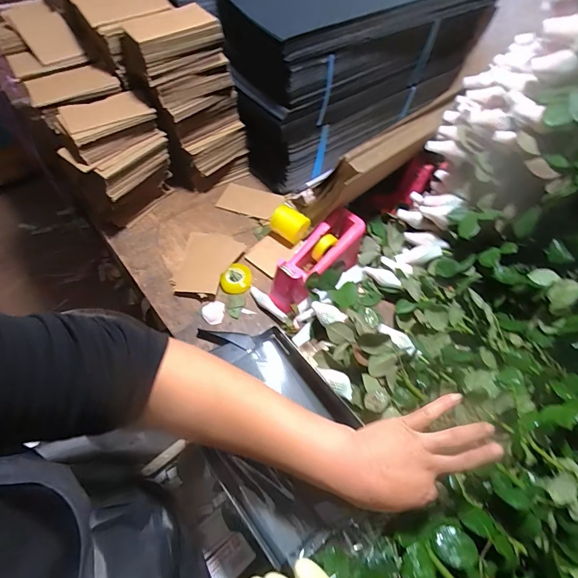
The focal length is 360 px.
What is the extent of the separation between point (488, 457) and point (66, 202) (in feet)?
6.244

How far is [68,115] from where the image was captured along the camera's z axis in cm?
58.4

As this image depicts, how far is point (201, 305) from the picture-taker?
2.115 ft

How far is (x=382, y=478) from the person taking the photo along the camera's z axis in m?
0.330

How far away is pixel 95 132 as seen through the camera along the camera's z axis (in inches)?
22.82

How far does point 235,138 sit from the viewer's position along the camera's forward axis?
738 millimetres

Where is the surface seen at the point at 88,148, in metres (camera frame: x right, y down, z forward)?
(-0.325, -0.227, 0.580)

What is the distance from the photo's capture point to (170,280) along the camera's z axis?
667 mm

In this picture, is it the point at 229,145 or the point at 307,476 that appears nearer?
the point at 307,476

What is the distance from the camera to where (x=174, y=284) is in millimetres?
662

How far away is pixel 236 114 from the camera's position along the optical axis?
0.714 metres

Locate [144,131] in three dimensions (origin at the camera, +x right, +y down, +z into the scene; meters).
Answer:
(-0.253, -0.275, 0.626)

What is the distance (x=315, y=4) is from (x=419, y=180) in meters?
0.452

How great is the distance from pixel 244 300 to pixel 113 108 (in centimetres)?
38.0

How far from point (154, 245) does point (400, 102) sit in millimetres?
627

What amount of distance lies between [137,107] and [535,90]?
61.2 centimetres

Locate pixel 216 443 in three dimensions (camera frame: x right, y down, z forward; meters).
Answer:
(-0.066, 0.140, 0.326)

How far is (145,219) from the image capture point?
74.7 cm

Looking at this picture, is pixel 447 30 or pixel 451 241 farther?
pixel 447 30

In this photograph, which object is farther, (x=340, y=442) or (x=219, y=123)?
(x=219, y=123)

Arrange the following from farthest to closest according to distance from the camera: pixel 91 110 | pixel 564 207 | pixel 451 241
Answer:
pixel 451 241
pixel 91 110
pixel 564 207

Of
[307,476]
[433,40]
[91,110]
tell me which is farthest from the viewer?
[433,40]

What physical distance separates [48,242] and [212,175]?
1372 millimetres
